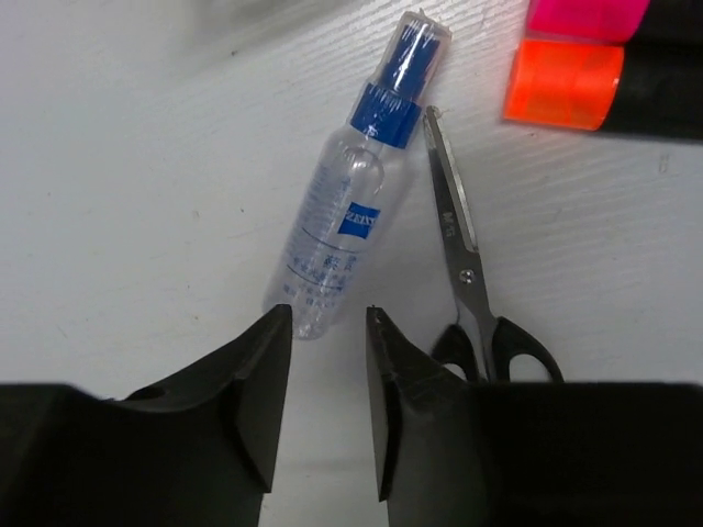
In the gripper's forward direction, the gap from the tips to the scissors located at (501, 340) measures 1.6 cm.
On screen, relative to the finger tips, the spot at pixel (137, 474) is lower.
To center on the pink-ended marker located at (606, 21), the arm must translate right.
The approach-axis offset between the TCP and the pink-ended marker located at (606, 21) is 6.5 cm.
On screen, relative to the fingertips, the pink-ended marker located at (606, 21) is higher.
